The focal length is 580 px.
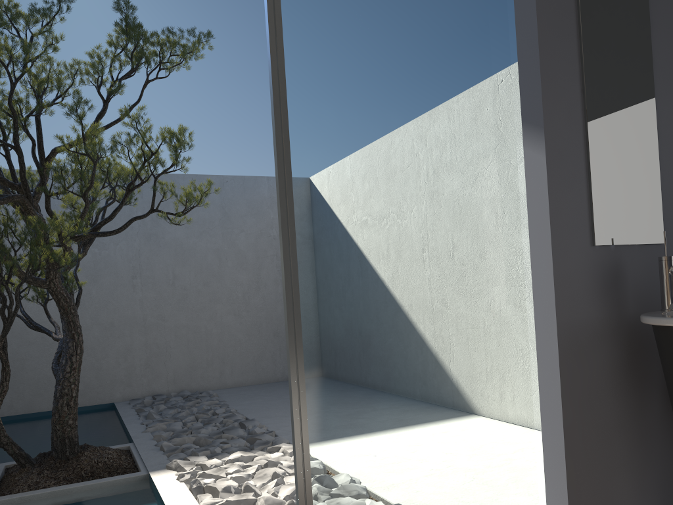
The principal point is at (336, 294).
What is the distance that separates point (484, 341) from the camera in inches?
76.1

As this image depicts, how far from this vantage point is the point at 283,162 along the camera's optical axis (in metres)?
1.65

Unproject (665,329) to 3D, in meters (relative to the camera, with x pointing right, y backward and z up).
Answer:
(0.97, -1.72, -0.10)

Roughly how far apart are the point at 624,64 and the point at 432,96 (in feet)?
2.50

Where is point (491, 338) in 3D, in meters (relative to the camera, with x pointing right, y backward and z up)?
(0.52, -1.95, -0.15)

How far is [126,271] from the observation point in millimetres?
7012

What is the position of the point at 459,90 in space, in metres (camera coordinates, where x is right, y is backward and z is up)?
(0.41, -1.92, 0.67)

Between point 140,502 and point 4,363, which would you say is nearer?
point 140,502

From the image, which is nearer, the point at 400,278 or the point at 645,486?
the point at 400,278

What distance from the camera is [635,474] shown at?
6.73 ft

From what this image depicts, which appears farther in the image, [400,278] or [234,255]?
[234,255]

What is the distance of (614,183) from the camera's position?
2.03 metres

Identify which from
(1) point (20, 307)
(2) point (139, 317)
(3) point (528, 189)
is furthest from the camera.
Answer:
(2) point (139, 317)

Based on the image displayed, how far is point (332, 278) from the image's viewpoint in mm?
1708

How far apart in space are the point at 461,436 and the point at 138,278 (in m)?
5.93

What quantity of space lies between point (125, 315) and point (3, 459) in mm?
2534

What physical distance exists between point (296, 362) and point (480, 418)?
0.69m

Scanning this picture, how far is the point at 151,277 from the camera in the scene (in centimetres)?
713

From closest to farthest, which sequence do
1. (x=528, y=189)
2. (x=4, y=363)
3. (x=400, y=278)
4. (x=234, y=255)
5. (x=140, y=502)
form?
(x=400, y=278)
(x=528, y=189)
(x=140, y=502)
(x=4, y=363)
(x=234, y=255)

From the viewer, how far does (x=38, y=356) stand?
21.6 feet

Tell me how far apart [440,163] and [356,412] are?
836 millimetres

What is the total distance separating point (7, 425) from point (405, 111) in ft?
19.7

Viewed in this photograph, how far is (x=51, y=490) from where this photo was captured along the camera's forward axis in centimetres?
367
